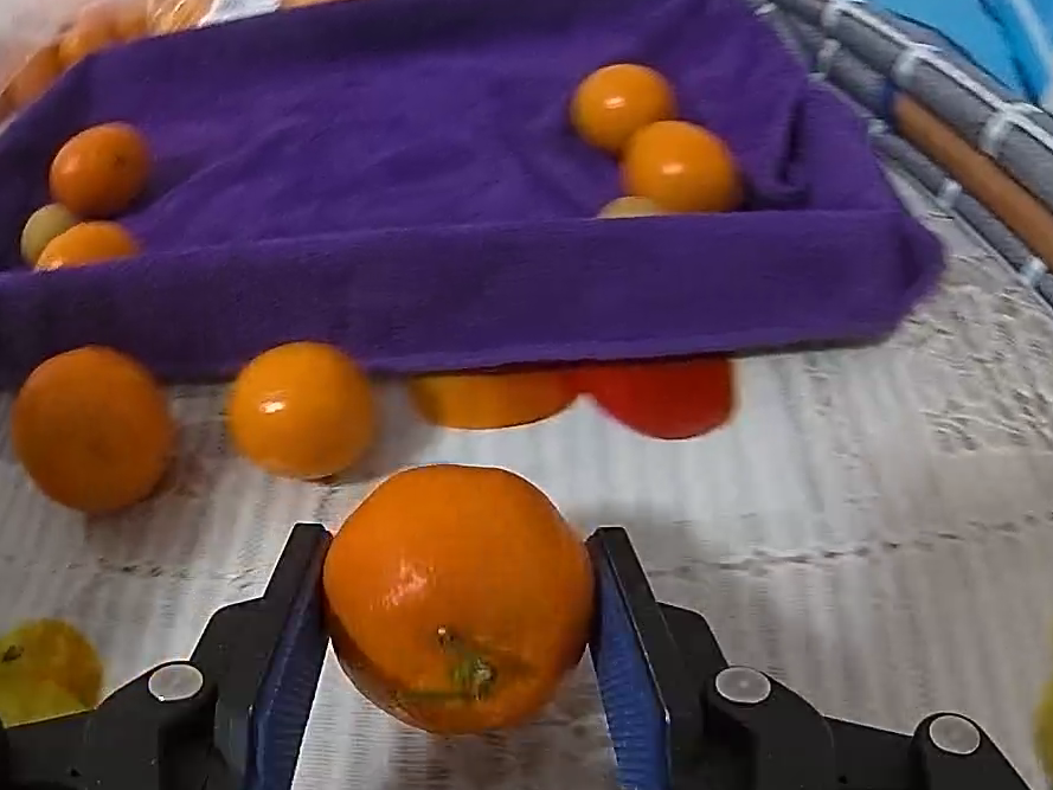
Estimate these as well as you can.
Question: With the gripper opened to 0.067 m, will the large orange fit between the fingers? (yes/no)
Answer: Yes

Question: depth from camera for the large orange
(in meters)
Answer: 0.091 m

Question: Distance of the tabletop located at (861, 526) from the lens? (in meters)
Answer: 0.138 m

